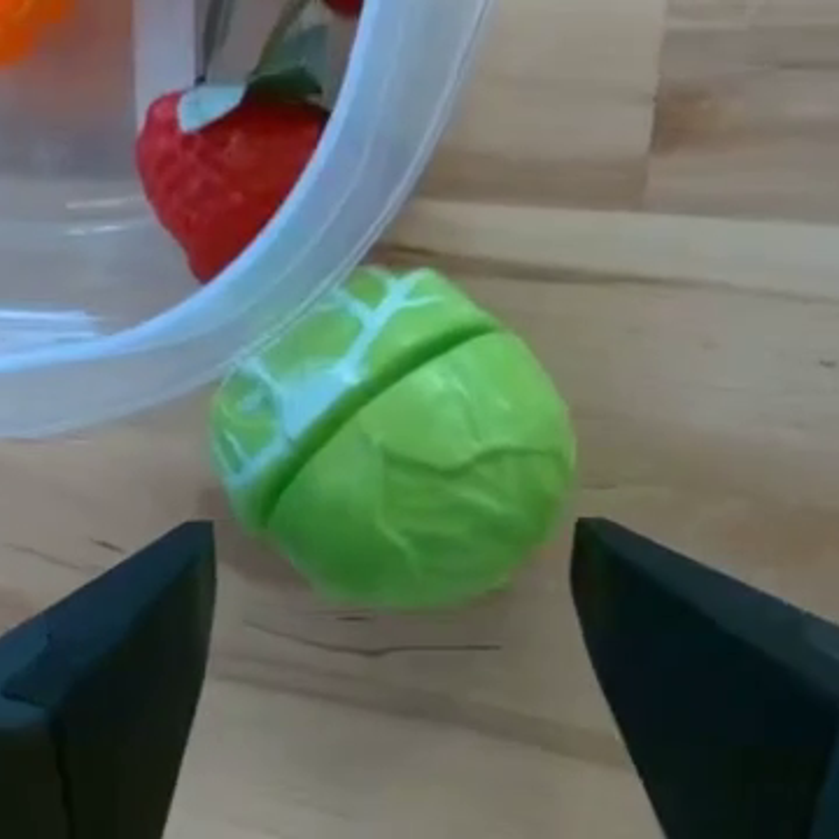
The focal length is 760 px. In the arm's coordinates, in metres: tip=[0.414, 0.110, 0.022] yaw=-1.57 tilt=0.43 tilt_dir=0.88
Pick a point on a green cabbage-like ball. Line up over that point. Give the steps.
Green cabbage-like ball: pixel (402, 467)
Going straight down, the gripper lands at: (405, 554)
Error right in the image ~ 0.001 m
Error up in the image ~ 0.013 m
Image right, in the arm's axes = (cos(yaw), sin(yaw)) = (cos(-1.57), sin(-1.57)) = (0.001, -1.000)
Image up, in the arm's axes = (-sin(yaw), cos(yaw)) = (1.000, 0.001)
Move = error right * image right + error up * image up = 0.001 * (0.001, -1.000) + 0.013 * (1.000, 0.001) = (0.013, -0.001) m
Target = tip + move = (0.414, 0.110) + (0.013, -0.001) = (0.427, 0.109) m
Distance to move = sqrt(0.013**2 + (-0.001)**2) = 0.013 m
Lined up before the move (within 0.02 m)? 0.013 < 0.02, so yes
